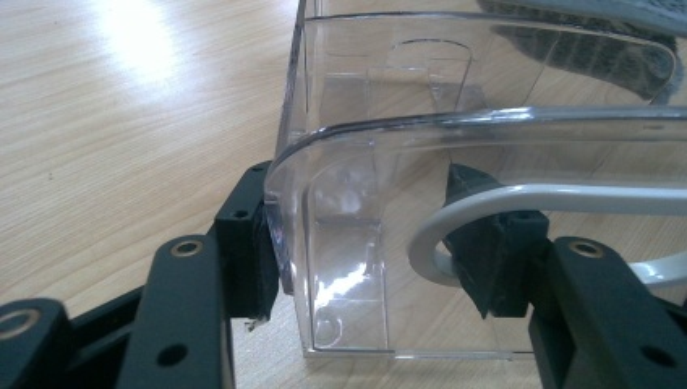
Comparing how far the spot at (245,357) and the spot at (141,156) are from the camera, the nearer is the spot at (245,357).
Comparing how far the spot at (307,371) and the spot at (195,258) are from the camera, the nearer is the spot at (195,258).
Comparing how far the spot at (250,256) and the spot at (188,21) are from the camera, the nearer is the spot at (250,256).
The spot at (441,209) lies at roughly 3.3 inches from the camera.
